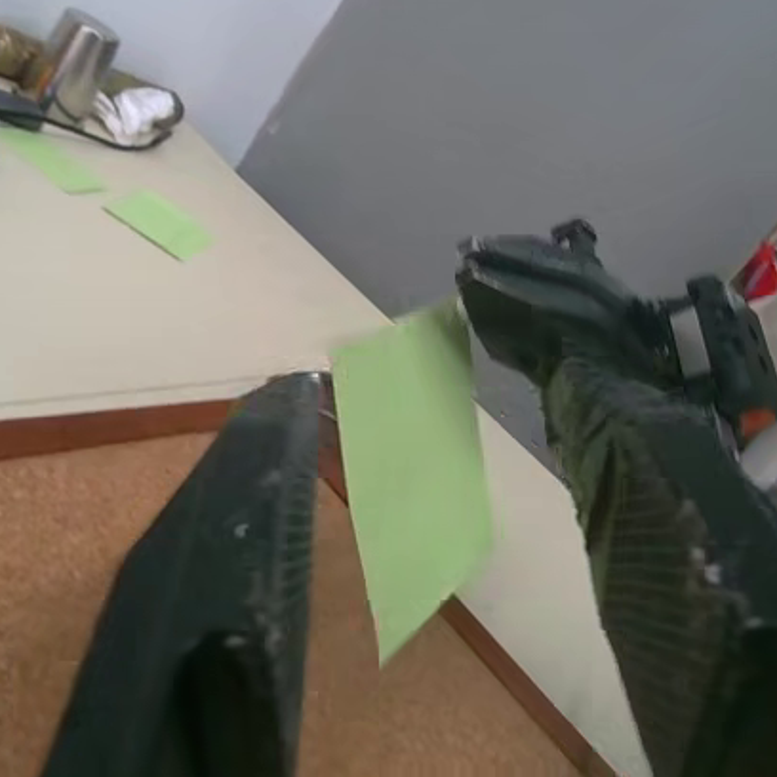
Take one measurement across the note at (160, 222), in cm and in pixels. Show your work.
Actual size ≈ 7.2 cm
Endpoints: (125, 198), (202, 250)
Apparent size = sqrt((202 - 125)^2 + (250 - 198)^2) = 93 px
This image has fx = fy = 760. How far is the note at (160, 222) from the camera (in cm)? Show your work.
Depth = focal length * actual size / apparent size = 760 * 7.2 / 93 = 58.8 cm
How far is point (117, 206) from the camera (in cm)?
56.1
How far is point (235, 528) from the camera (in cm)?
6.9
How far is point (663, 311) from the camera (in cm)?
22.1
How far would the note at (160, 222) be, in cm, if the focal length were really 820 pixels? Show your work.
Depth = focal length * actual size / apparent size = 820 * 7.2 / 93 = 63.5 cm
